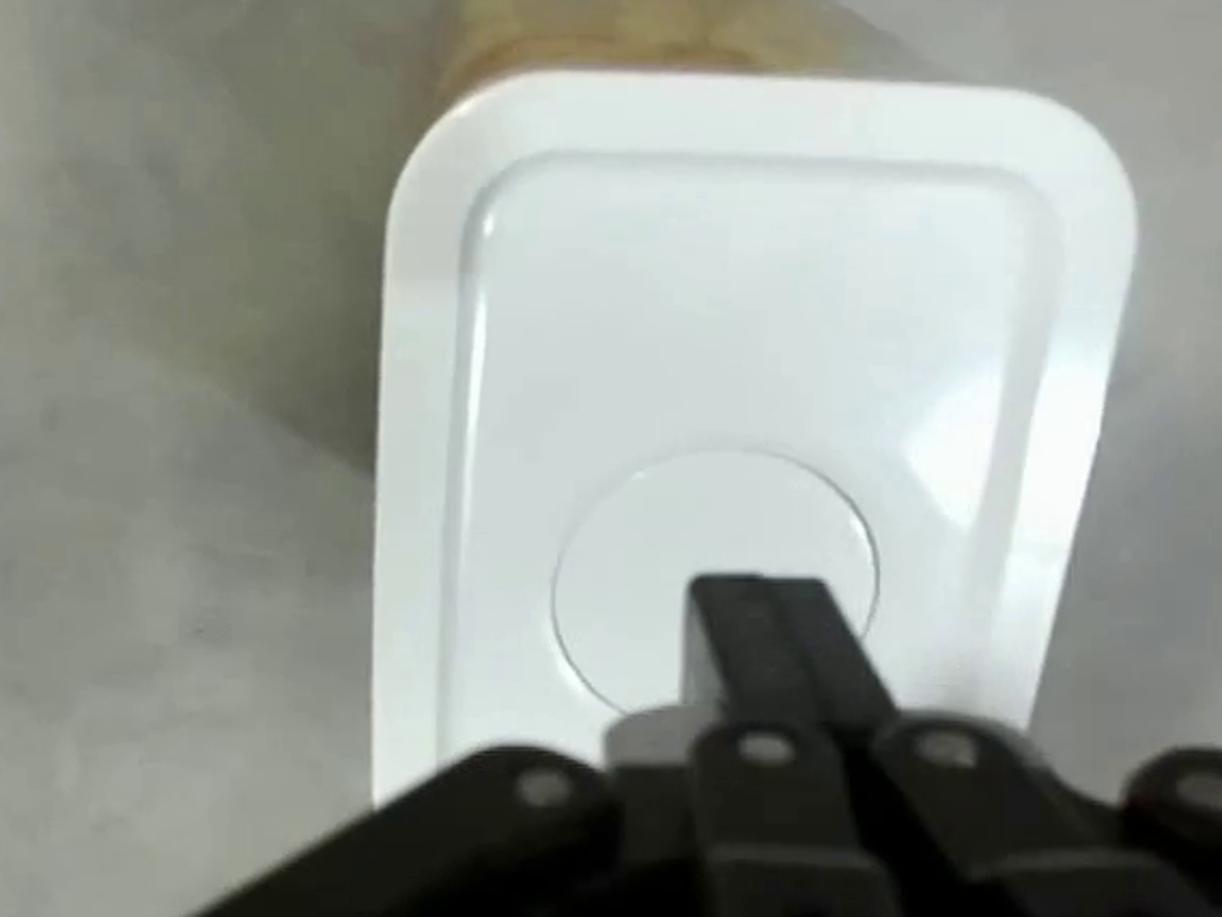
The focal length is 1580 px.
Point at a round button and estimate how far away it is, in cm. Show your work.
Location: (721, 511)
Edge pixels: (554, 623), (854, 511)
Apparent span = √((854 − 554)² + (623 − 511)²) = 320 px
Real span ≈ 5.0 cm
Depth = focal length × real span / apparent span = 1580 × 5.0 / 320 = 24.7 cm
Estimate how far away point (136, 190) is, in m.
0.38
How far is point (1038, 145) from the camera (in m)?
0.21
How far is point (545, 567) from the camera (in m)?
0.24
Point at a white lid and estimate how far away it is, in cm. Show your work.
Location: (760, 285)
Edge pixels: (379, 429), (1092, 456)
Apparent span = √((1092 − 379)² + (456 − 429)²) = 714 px
Real span ≈ 10.7 cm
Depth = focal length × real span / apparent span = 1580 × 10.7 / 714 = 23.7 cm
